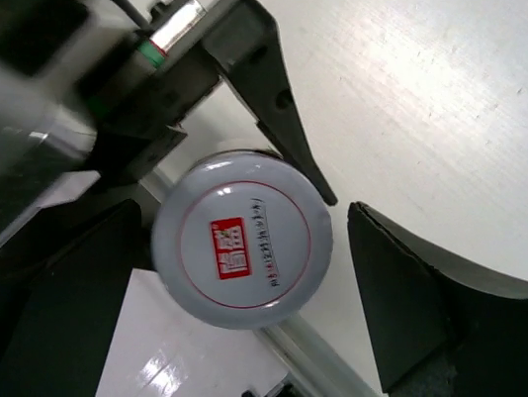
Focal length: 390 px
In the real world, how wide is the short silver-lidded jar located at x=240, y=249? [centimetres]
6.3cm.
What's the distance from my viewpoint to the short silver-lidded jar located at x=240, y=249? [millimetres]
134mm.
